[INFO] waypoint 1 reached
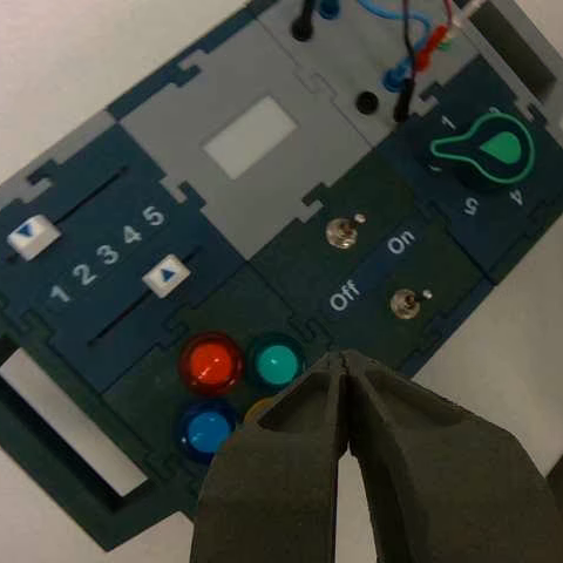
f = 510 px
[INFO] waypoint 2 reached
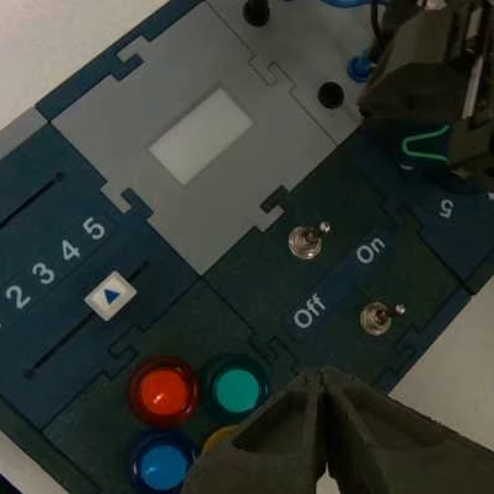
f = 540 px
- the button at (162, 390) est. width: 1.3 inches
